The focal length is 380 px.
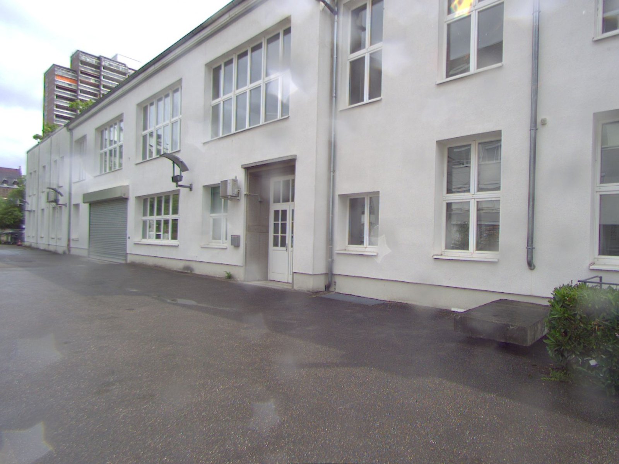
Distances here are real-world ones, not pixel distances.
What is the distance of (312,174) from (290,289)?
290 cm

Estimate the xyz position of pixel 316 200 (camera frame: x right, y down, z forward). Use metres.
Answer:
(0.18, -0.79, 9.94)

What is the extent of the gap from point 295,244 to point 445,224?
3921 mm

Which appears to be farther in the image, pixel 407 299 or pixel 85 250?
pixel 85 250

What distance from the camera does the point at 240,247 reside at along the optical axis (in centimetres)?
1214

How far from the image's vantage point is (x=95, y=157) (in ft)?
77.6

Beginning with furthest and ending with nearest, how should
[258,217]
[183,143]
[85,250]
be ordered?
[85,250] > [183,143] > [258,217]

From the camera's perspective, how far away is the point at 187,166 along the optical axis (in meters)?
14.8

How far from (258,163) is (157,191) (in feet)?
25.9

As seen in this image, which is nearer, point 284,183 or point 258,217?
point 258,217

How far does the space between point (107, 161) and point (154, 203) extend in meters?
7.10

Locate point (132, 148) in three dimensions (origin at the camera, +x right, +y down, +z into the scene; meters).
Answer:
(-8.51, -3.85, 18.89)

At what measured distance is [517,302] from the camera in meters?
6.41

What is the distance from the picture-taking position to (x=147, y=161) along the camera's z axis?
17.6 metres

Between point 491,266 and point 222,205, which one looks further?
point 222,205

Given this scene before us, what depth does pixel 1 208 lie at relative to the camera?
8016 cm

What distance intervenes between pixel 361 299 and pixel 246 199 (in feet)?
16.7

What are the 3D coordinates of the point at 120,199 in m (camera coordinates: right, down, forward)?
(-9.52, -1.58, 19.90)

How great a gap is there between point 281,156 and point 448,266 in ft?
17.7

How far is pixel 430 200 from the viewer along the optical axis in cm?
804

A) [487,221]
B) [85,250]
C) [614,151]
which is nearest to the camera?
[614,151]

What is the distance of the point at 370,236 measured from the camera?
10.3m

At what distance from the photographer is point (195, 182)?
14.3m
